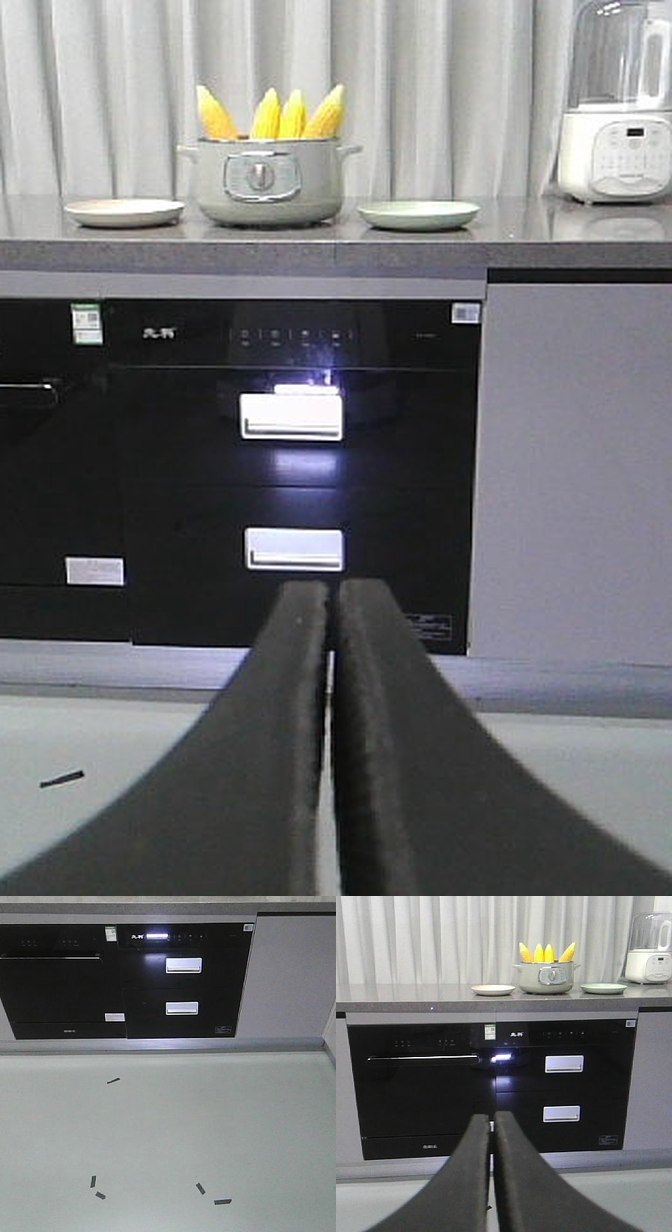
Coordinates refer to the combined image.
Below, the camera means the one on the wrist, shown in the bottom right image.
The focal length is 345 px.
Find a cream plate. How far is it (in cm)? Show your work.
Pixel: (493, 990)
Edge pixels: (472, 990), (513, 990)
Span in pixels = 513 - 472 = 41 px
True span ≈ 17.4 cm
Depth = focal length · true span / span in pixels = 345 · 17.4 / 41 = 146.4 cm
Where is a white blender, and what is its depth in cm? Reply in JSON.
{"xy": [650, 948], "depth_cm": 183.3}
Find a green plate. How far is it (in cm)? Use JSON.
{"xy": [603, 987], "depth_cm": 158.8}
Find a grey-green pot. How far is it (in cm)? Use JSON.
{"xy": [545, 976], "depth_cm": 143.7}
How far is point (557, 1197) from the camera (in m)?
0.07
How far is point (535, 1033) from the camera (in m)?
1.42
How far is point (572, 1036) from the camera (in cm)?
143.8
